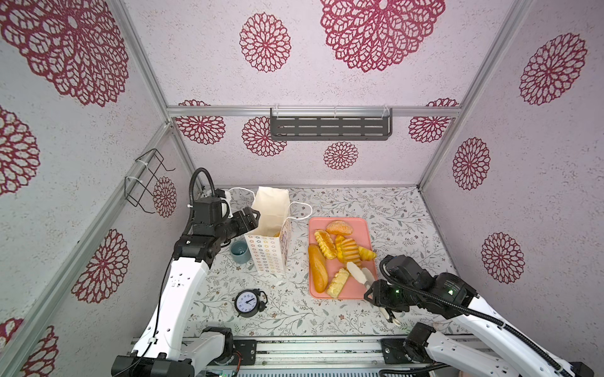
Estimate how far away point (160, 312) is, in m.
0.419
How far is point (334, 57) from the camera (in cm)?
81.3
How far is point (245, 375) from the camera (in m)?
0.721
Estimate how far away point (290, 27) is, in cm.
74.9
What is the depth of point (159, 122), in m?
0.938
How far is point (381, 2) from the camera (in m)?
0.704
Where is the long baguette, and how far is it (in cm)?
(319, 264), 89.8 cm
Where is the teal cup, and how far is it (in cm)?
(239, 251), 96.8 cm
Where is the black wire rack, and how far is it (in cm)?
(137, 181), 75.7 cm
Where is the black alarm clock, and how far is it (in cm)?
(249, 303), 83.2 cm
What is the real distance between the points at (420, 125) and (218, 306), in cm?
110.6
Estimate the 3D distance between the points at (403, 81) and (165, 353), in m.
1.058
